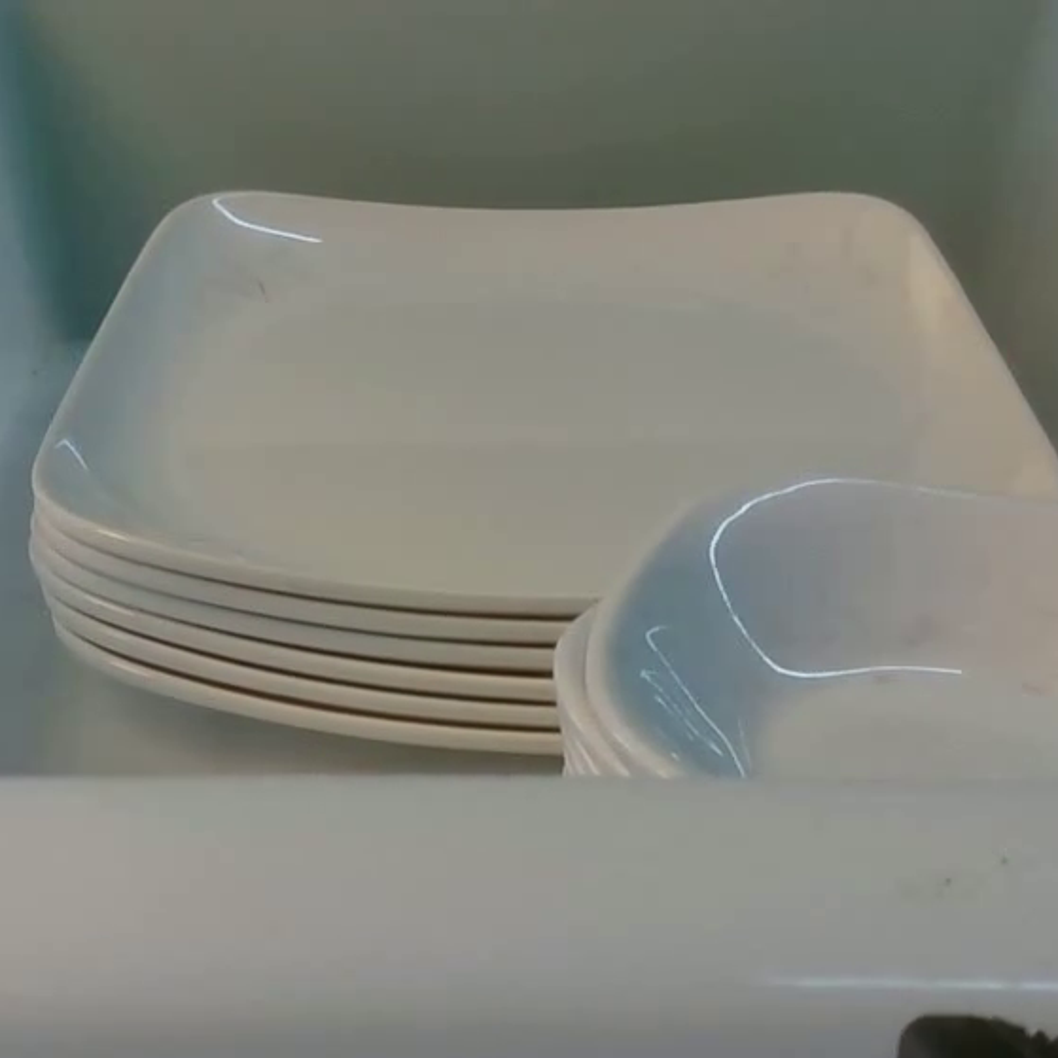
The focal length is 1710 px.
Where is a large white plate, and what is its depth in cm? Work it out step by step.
Position in the image: (407, 409)
Endpoints: (65, 403), (1026, 406)
Size in pixels = √((1026 - 65)² + (406 - 403)²) = 961 px
Physical size ≈ 23.9 cm
Distance from the camera = focal length · physical size / size in pixels = 1710 · 23.9 / 961 = 42.5 cm
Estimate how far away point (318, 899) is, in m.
0.14
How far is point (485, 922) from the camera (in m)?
0.13
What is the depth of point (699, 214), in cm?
53.3
